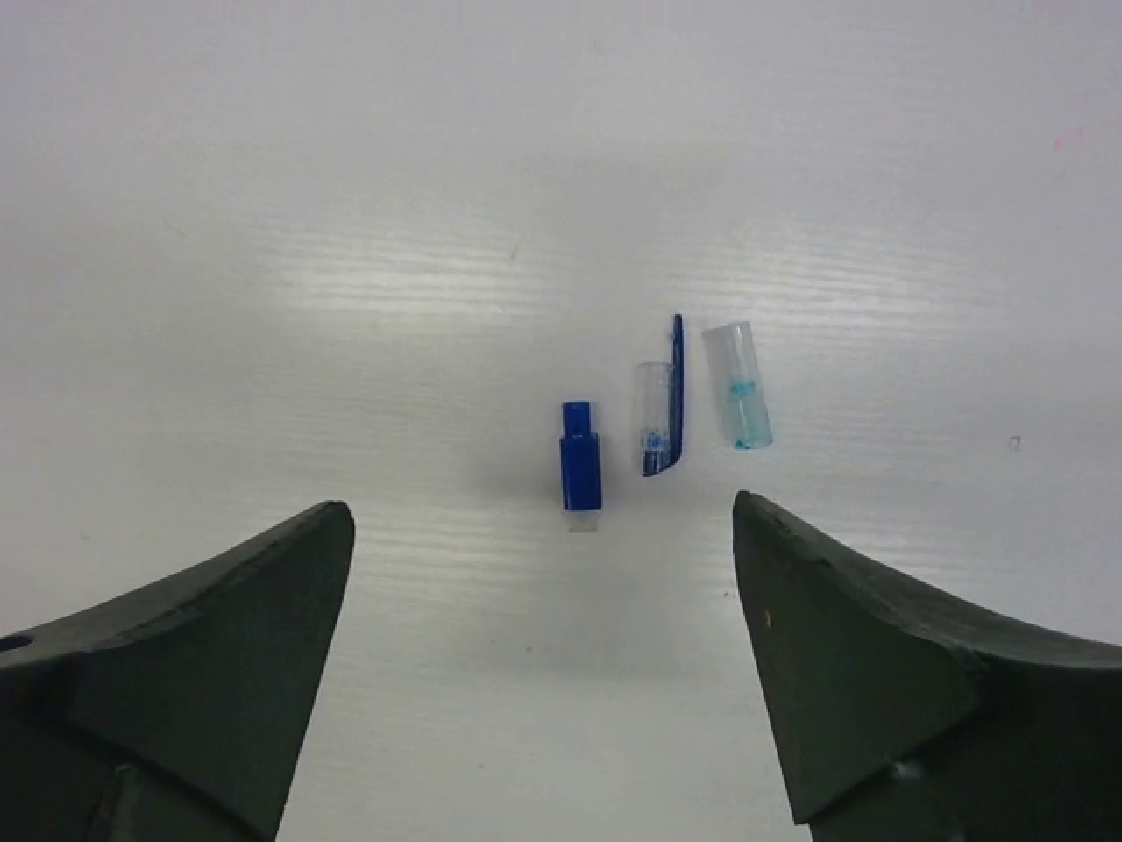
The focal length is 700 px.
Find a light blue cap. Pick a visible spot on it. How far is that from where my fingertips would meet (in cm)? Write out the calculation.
Where the fingertips would meet: at (540, 515), depth ≈ 14.9 cm
Light blue cap: at (740, 407), depth ≈ 20.9 cm
Forward = object depth - fingertip depth = 20.9 - 14.9 = 6.0 cm
Right of the fingertips ≈ 5.8 cm
Down from the fingertips ≈ -2.5 cm
Straight-line distance = √(forward² + right² + down²) = √(6.0² + 5.8² + (-2.5)²) = 8.7 cm
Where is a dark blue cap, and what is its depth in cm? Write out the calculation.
Pixel: (579, 460)
Opposite edges: (580, 402), (580, 511)
Size in the image = 511 - 402 = 109 px
True size ≈ 3.3 cm
Depth = focal length × true size / size in the image = 700 × 3.3 / 109 = 21.2 cm
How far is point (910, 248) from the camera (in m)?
0.207
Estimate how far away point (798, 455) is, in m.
0.217
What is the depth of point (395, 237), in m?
0.218
